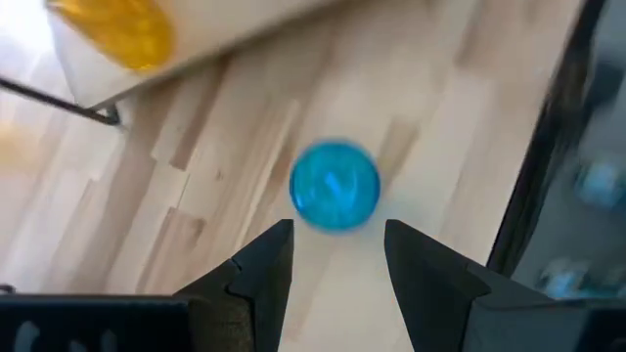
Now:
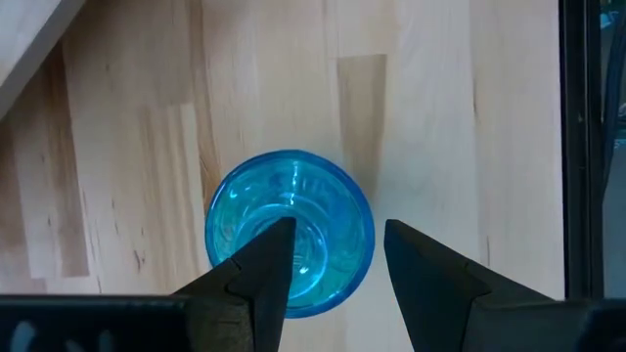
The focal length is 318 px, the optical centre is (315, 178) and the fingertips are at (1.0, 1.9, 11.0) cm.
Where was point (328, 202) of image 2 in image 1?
[355, 180]
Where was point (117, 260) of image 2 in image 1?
[207, 169]
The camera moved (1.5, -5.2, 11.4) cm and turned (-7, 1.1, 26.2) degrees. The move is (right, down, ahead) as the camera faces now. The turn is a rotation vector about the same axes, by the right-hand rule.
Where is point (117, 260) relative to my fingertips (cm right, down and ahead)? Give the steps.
In image 1: (207, 169)
Lens distortion: small
With the camera's turn undone = (207, 169) rotated by (7, -1.1, -26.2) degrees = (199, 182)
Shift in x = 199 − 117 = 82 px
Pixels from centre = 199 − 315 = -116 px
Depth = (focal length × move right − pixels from centre × move ahead) / shift = (318 × 1.5 − (-116) × 11.4) / 82 = (477 − (-1322.4)) / 82 = 1799.4 / 82 = 21.9 cm
Right of the camera = (x − centre x) × depth / focal length = (117 − 315) × 21.9 / 318 = -13.6 cm
Down from the camera = (y − centre y) × depth / focal length = (260 − 178) × 21.9 / 318 = 5.6 cm
From the fingertips = (right, down, depth) − fingertips = (-13.6, 5.6, 21.9) − (1.0, 1.9, 11.0) = (-14.6, 3.7, 10.9) cm
Would the fingertips close on that exact spot? no
